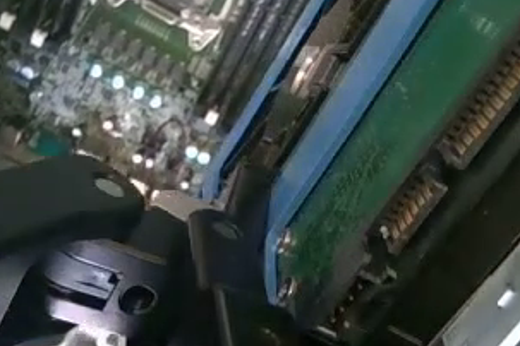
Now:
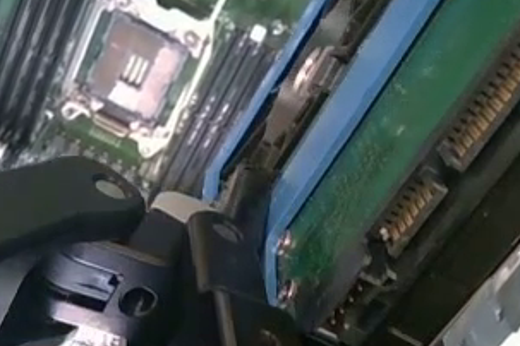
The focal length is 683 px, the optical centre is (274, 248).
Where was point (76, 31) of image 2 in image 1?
out of view
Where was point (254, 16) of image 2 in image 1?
out of view
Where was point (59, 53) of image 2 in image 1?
out of view
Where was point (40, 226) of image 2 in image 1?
on the gripper
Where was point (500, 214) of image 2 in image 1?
on the gripper
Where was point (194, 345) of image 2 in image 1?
on the gripper
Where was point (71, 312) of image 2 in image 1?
moved
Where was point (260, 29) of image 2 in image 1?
out of view
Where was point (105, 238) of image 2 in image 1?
on the gripper
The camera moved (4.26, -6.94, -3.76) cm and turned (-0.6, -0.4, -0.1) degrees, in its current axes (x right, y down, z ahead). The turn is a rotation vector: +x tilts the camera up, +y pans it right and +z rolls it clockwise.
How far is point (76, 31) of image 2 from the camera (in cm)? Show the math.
Same point in image 1: out of view, so can't triangulate
Depth ≈ 43.6 cm
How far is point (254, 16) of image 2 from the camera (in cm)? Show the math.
Same point in image 1: out of view, so can't triangulate
Depth ≈ 43.0 cm
